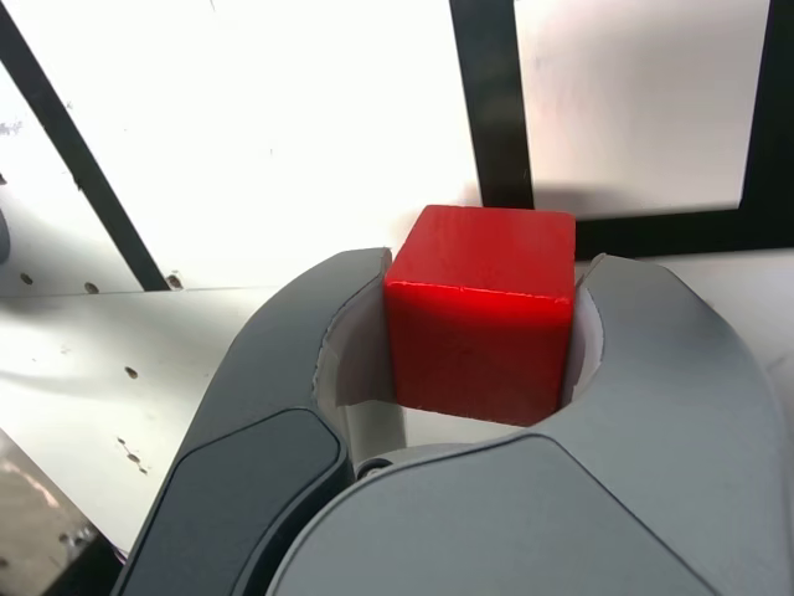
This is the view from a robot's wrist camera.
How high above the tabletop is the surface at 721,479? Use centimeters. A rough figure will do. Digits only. 12
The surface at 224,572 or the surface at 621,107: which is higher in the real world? surface at 224,572
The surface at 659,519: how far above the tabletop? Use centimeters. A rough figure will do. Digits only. 13
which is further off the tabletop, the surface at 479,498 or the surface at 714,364 surface at 479,498
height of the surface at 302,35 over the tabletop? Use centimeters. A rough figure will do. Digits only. 0
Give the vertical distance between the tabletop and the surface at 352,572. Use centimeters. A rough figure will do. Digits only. 14
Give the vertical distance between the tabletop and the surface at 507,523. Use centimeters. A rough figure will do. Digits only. 13
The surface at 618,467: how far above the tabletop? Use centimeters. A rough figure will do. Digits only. 12
